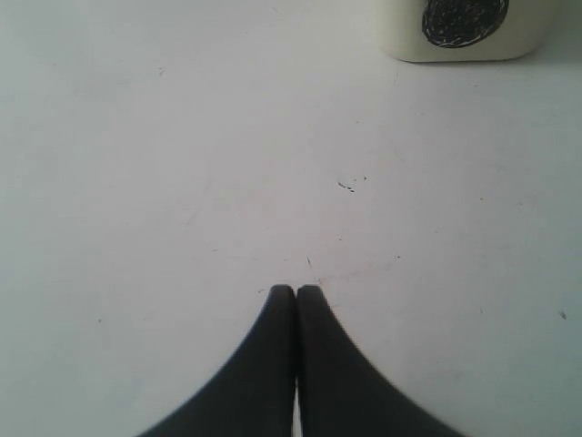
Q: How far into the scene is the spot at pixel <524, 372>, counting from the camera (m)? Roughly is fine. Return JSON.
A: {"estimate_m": 0.22}
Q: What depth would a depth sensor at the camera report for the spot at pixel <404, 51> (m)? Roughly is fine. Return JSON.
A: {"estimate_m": 0.42}
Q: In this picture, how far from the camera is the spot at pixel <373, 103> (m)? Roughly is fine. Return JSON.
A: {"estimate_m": 0.39}
